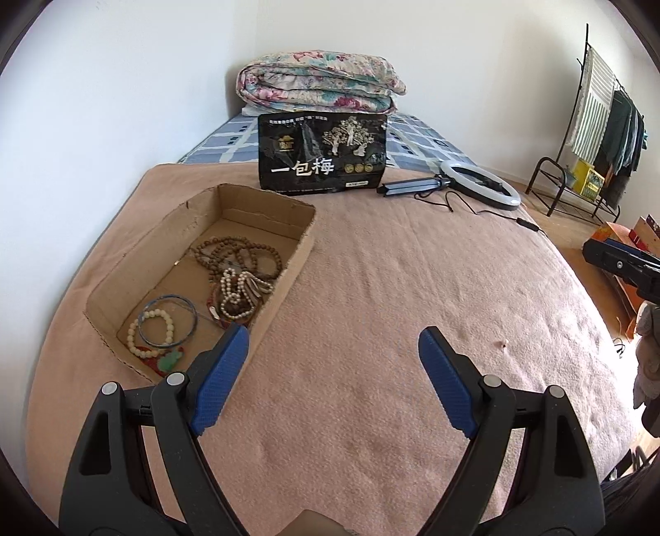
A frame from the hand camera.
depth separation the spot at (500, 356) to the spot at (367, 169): 8.5 inches
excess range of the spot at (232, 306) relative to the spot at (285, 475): 3.9 inches
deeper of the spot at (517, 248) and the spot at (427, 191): the spot at (427, 191)
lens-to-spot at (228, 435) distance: 6.6 inches
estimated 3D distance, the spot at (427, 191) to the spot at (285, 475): 21.7 inches
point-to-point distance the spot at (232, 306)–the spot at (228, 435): 5.2 inches
